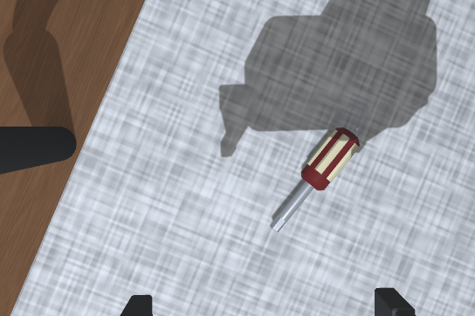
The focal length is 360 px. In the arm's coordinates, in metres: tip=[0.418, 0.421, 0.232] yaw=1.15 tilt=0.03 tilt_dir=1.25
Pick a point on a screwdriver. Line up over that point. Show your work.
Screwdriver: at (320, 170)
Spot straight below the gripper: (241, 212)
Gap right in the image ≈ 0.052 m
Gap up in the image ≈ 0.032 m
Image right, in the arm's axes = (cos(yaw), sin(yaw)) = (cos(1.15), sin(1.15)) = (0.408, 0.913)
Image up, in the arm's axes = (-sin(yaw), cos(yaw)) = (-0.913, 0.408)
Move = gap right × image right + gap up × image up = 0.052 × (0.408, 0.913) + 0.032 × (-0.913, 0.408) = (-0.008, 0.061) m
Goal = tip + move = (0.418, 0.421) + (-0.008, 0.061) = (0.410, 0.482) m
Length of the move = √((-0.008)² + 0.061²) = 0.062 m
Lined up to begin with (within 0.02 m)? 0.062 ≥ 0.02, so no
